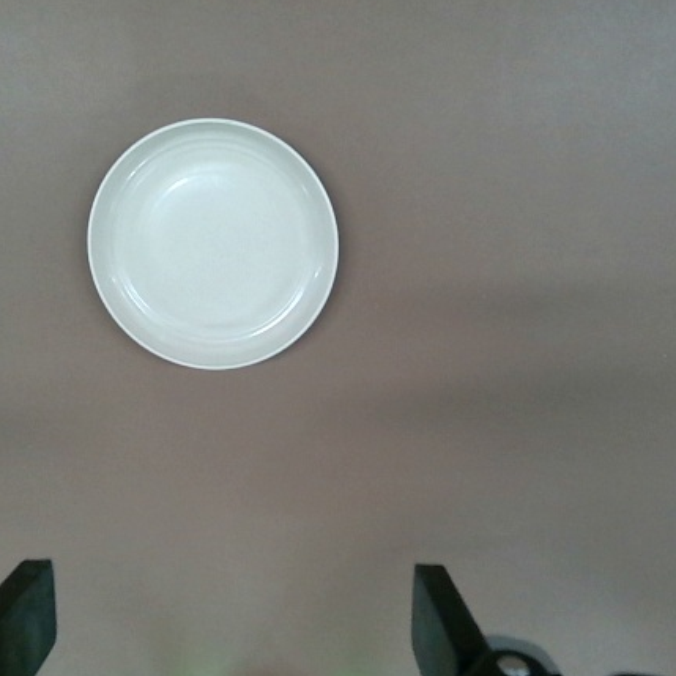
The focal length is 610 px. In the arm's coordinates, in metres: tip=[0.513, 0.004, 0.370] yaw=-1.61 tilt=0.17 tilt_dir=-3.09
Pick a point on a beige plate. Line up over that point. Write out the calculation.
Beige plate: pixel (215, 243)
Going straight down, the gripper lands at: (254, 305)
Offset right in the picture: about -0.031 m
Offset up in the picture: about 0.053 m
Picture right, in the arm's axes = (cos(yaw), sin(yaw)) = (cos(-1.61), sin(-1.61)) = (-0.039, -0.999)
Picture up, in the arm's axes = (-sin(yaw), cos(yaw)) = (0.999, -0.039)
Move = offset right * picture right + offset up * picture up = -0.031 * (-0.039, -0.999) + 0.053 * (0.999, -0.039) = (0.054, 0.029) m
Target = tip + move = (0.513, 0.004) + (0.054, 0.029) = (0.567, 0.033) m
Length of the move = sqrt(0.054^2 + 0.029^2) = 0.061 m
Lined up to begin with (within 0.02 m)? 0.061 >= 0.02, so no
